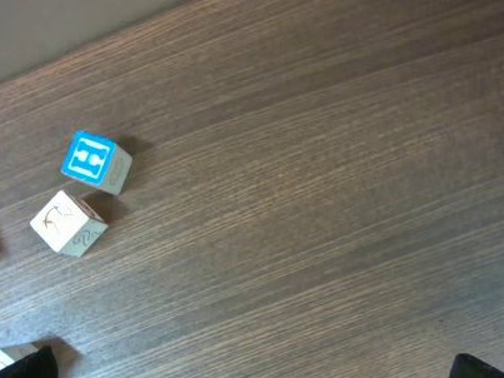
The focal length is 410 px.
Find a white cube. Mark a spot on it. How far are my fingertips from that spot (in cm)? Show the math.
Where the fingertips would meet: pixel (251, 373), depth ≈ 9.5 cm
White cube: pixel (65, 223), depth ≈ 26.0 cm
Forward = object depth - fingertip depth = 26.0 - 9.5 = 16.5 cm
Right of the fingertips ≈ -12.0 cm
Down from the fingertips ≈ -3.5 cm
Total distance = √(forward² + right² + down²) = √(16.5² + (-12.0)² + (-3.5)²) = 20.7 cm
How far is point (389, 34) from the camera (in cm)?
29.3
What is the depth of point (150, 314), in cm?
27.5
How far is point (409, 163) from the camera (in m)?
0.275
